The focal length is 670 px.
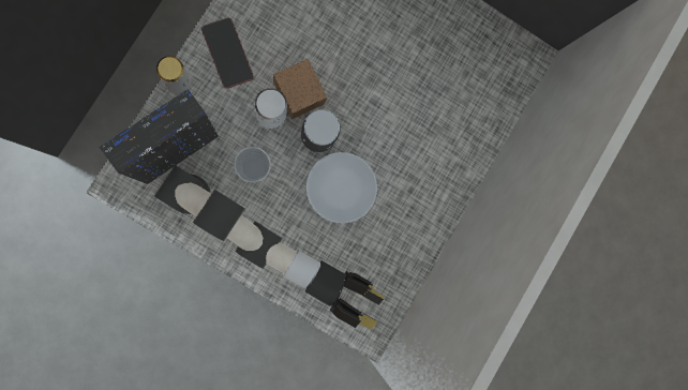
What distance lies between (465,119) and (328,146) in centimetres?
34.9

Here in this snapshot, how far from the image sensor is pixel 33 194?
210.0cm

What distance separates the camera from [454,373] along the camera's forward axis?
3.377 ft

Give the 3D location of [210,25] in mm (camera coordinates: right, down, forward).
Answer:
(-292, -373, 1498)

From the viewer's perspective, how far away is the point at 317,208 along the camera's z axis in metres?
1.479

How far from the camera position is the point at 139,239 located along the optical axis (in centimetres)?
212.4

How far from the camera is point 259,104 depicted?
1386 millimetres

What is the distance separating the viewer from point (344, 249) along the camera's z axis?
4.953ft

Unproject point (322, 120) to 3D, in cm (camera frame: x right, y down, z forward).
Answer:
(-4.5, -15.4, 139.9)

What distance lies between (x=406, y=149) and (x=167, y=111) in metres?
0.563

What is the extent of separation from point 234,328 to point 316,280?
923 millimetres

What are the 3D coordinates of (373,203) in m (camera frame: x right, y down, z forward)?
(0.065, 0.018, 1.480)

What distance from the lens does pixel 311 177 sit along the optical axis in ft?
4.851

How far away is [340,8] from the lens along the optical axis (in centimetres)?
153.9

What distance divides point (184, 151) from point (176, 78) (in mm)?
149

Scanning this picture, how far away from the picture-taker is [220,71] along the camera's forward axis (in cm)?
149.5

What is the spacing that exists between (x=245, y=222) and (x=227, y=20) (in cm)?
50.7
